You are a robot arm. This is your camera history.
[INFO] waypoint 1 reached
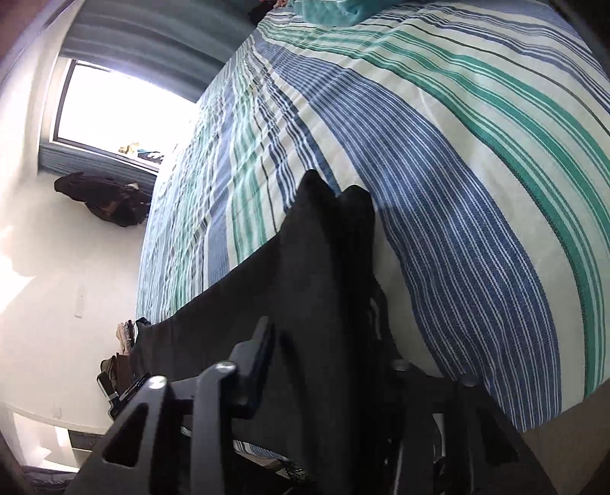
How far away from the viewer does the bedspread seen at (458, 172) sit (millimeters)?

84 mm

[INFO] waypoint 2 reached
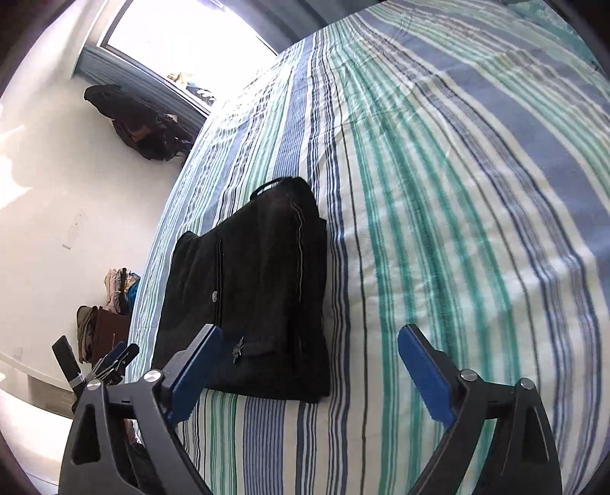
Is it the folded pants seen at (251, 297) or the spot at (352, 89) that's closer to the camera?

The folded pants seen at (251, 297)

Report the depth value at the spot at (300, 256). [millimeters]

177 mm

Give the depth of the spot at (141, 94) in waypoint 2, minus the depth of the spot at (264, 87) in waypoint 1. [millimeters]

1114 mm

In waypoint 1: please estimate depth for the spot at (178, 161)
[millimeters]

881 mm

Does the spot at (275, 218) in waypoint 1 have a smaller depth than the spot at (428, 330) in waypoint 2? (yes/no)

No

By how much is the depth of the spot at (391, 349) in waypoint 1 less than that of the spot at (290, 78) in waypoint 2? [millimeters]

490 mm

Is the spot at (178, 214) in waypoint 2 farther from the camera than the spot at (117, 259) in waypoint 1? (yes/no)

No

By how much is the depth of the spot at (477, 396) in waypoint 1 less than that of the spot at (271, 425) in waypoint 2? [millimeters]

125 mm

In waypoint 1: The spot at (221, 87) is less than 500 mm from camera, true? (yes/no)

No

